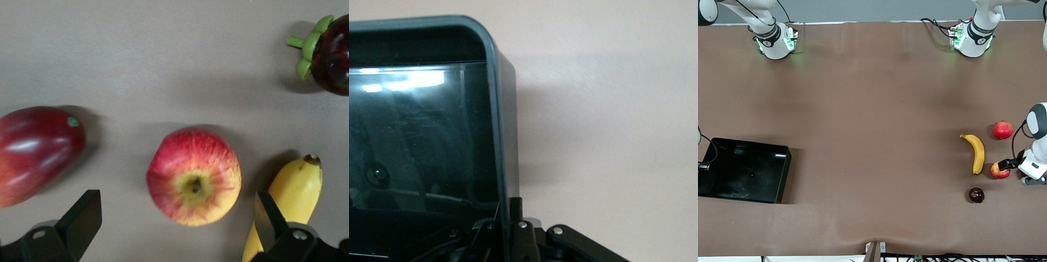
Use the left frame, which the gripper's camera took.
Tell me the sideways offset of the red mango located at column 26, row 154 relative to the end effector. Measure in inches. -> Just about 4.6 in left.
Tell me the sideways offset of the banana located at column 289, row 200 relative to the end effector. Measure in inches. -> Just about 3.4 in right.
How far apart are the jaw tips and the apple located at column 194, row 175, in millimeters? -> 30 mm from the fingertips.
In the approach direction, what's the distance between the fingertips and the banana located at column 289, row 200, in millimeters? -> Something like 48 mm.
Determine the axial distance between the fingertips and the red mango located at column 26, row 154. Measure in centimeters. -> It's 3.5 cm.
